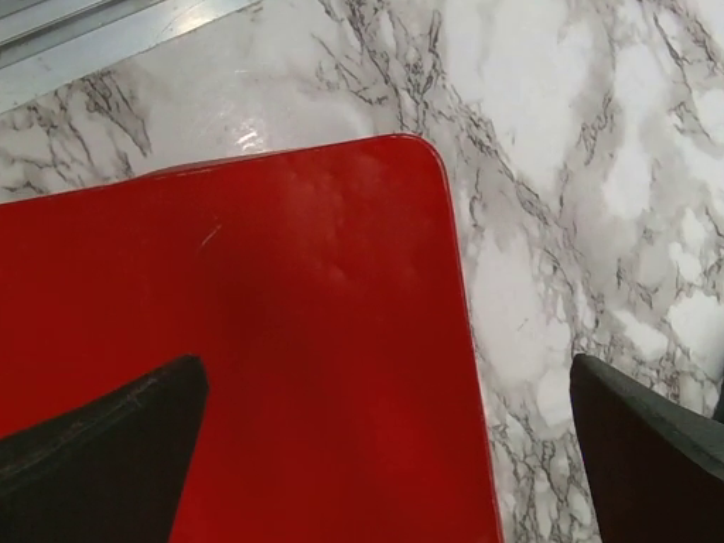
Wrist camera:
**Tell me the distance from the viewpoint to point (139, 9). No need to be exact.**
30 cm

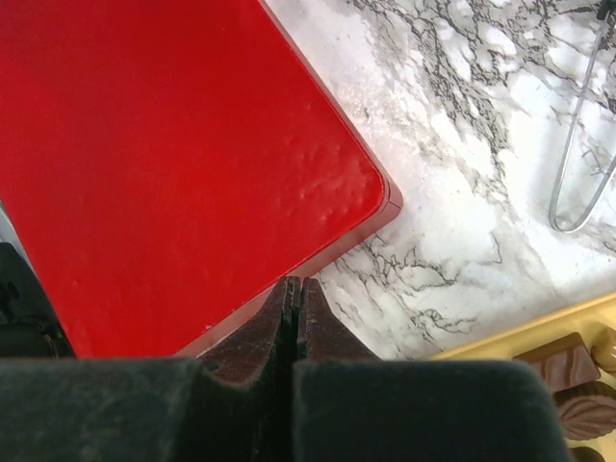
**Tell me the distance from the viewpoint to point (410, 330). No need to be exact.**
24 cm

